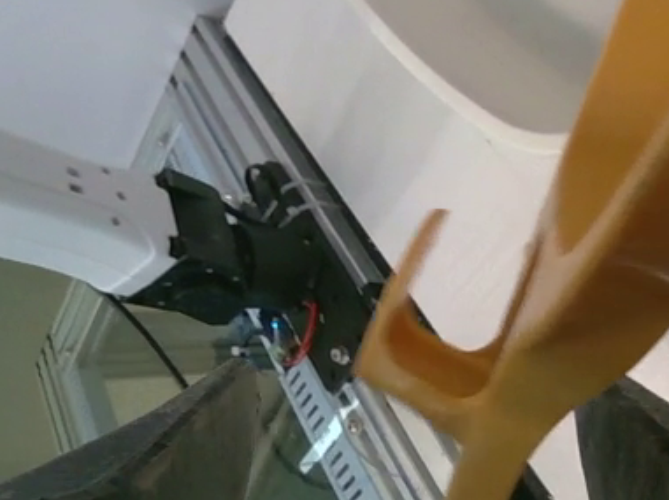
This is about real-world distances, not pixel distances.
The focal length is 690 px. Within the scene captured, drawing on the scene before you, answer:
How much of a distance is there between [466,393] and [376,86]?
0.43 metres

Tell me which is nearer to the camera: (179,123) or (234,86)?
(234,86)

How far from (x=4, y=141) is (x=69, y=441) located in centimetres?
66.8

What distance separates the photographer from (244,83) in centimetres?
64.6

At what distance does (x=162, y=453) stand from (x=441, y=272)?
1.173 ft

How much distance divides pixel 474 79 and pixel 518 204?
0.09 meters

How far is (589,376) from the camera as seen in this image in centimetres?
7.4

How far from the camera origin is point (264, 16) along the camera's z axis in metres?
0.63

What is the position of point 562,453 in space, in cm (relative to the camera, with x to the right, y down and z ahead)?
(12.8, 11.4, 36.6)

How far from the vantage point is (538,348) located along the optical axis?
0.240 feet

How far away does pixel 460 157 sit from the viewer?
0.44 m

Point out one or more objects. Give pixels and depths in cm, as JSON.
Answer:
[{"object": "handle", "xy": [471, 486], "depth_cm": 9.7}]

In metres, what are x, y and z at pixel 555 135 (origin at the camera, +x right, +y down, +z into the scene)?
(0.093, -0.048, 0.283)

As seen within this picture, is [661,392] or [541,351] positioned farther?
[661,392]

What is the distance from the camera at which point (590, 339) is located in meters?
0.07

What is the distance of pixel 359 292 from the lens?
1.635 feet

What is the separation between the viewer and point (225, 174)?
0.66m

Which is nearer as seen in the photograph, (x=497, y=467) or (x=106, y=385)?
(x=497, y=467)
